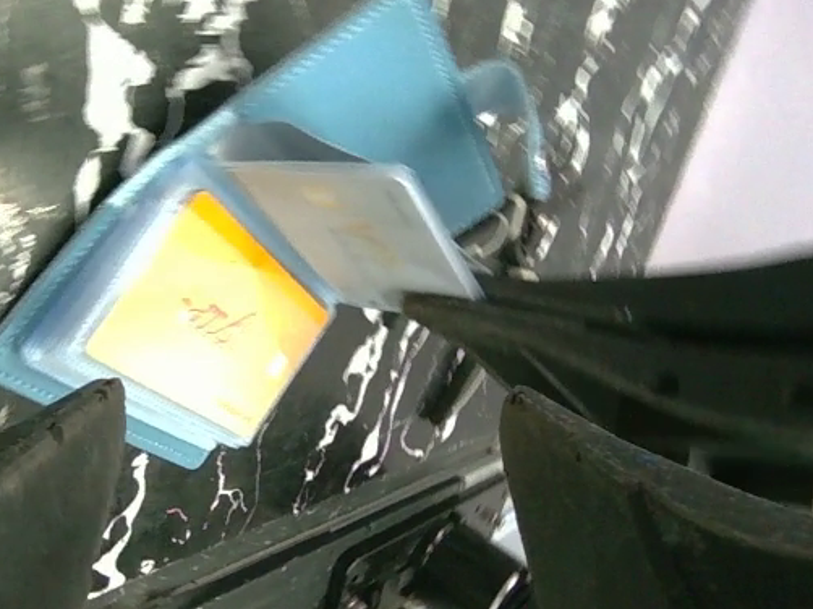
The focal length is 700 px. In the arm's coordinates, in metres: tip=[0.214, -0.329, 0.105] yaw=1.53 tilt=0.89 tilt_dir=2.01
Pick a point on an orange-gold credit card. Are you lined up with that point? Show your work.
Orange-gold credit card: pixel (211, 326)
Where the gripper would land if lowered vertically: (128, 302)
Gap right in the picture: about 0.028 m
Gap up in the picture: about -0.018 m
Picture right, in the arm's axes = (cos(yaw), sin(yaw)) = (cos(1.53), sin(1.53)) = (0.041, 0.999)
Picture up, in the arm's axes = (-sin(yaw), cos(yaw)) = (-0.999, 0.041)
Move = gap right * picture right + gap up * picture up = 0.028 * (0.041, 0.999) + (-0.018) * (-0.999, 0.041) = (0.019, 0.027) m
Goal = tip + move = (0.214, -0.329) + (0.019, 0.027) = (0.233, -0.302) m
Distance to move = sqrt(0.019^2 + 0.027^2) = 0.033 m
Lined up (within 0.02 m)? 0.033 >= 0.02, so no
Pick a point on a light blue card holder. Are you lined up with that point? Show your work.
Light blue card holder: pixel (370, 91)
Where the gripper would land if lowered vertically: (128, 302)
Gap right in the picture: about 0.075 m
Gap up in the picture: about 0.048 m
Picture right, in the arm's axes = (cos(yaw), sin(yaw)) = (cos(1.53), sin(1.53)) = (0.041, 0.999)
Picture up, in the arm's axes = (-sin(yaw), cos(yaw)) = (-0.999, 0.041)
Move = gap right * picture right + gap up * picture up = 0.075 * (0.041, 0.999) + 0.048 * (-0.999, 0.041) = (-0.045, 0.077) m
Goal = tip + move = (0.214, -0.329) + (-0.045, 0.077) = (0.169, -0.252) m
Distance to move = sqrt((-0.045)^2 + 0.077^2) = 0.089 m
Lined up (within 0.02 m)? 0.089 >= 0.02, so no
